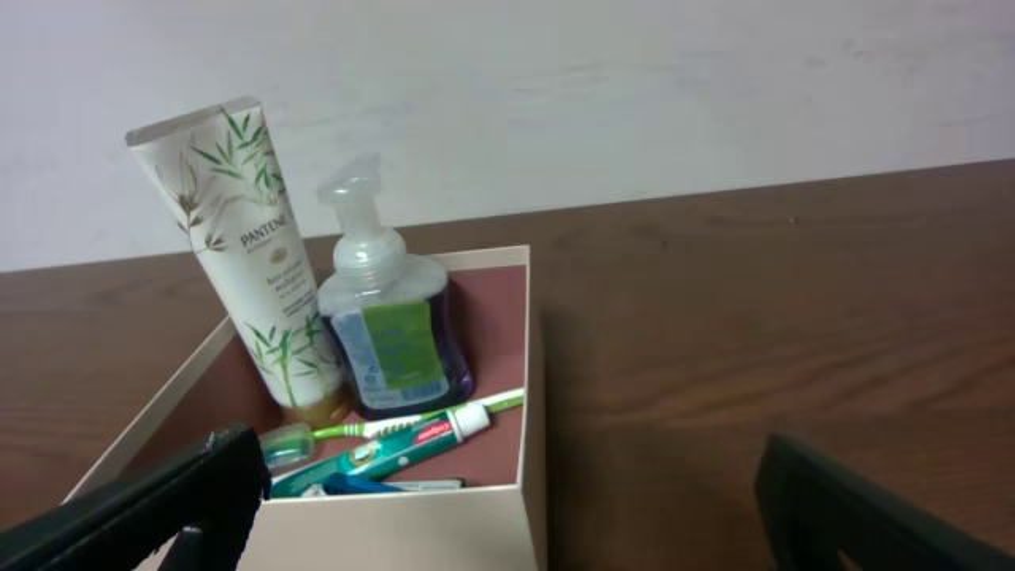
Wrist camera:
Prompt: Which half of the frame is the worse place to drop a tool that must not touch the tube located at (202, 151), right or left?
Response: left

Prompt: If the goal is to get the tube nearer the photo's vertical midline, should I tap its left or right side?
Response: left

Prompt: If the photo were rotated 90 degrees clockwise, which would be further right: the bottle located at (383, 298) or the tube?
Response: the tube

